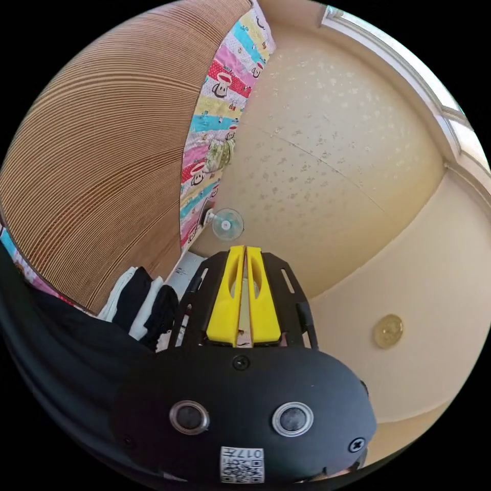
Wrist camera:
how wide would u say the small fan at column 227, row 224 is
0.31 m
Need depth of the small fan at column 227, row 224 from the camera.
1.38 m
